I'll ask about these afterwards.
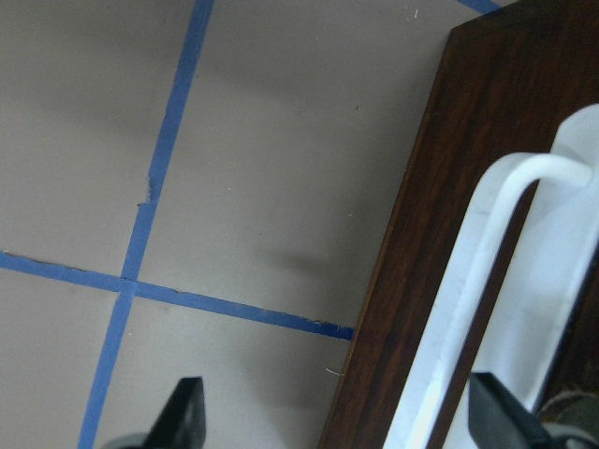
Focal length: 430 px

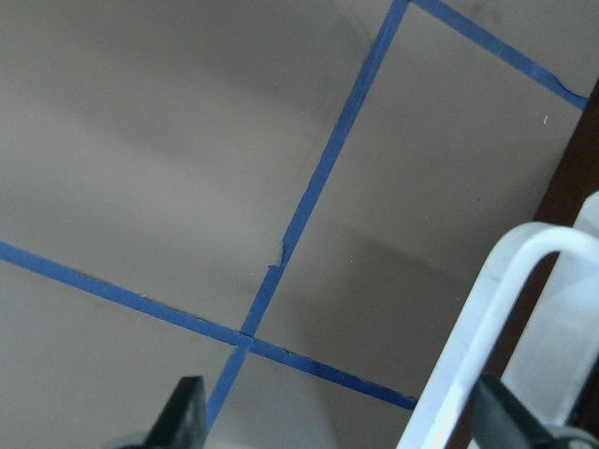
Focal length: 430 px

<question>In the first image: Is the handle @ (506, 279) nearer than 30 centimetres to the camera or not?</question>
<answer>Yes.</answer>
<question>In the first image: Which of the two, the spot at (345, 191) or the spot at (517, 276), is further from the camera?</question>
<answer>The spot at (345, 191).</answer>
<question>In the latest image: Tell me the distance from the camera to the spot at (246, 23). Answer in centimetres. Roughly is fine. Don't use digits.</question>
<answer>Twenty-five centimetres.</answer>
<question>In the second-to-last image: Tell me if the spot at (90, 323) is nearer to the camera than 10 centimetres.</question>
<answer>No.</answer>
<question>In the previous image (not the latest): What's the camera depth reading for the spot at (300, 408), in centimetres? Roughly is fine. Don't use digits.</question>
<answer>Thirty-two centimetres.</answer>
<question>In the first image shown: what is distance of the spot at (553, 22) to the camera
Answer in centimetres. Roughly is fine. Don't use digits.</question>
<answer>Nineteen centimetres.</answer>
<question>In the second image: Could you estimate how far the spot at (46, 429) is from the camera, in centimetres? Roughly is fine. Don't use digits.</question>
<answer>Twenty-seven centimetres.</answer>
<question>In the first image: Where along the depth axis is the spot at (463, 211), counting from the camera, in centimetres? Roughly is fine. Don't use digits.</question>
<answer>Twenty-two centimetres.</answer>
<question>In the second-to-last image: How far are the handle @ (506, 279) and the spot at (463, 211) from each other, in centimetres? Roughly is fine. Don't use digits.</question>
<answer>Seven centimetres.</answer>
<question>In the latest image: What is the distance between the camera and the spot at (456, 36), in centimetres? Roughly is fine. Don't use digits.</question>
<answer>Twenty-eight centimetres.</answer>
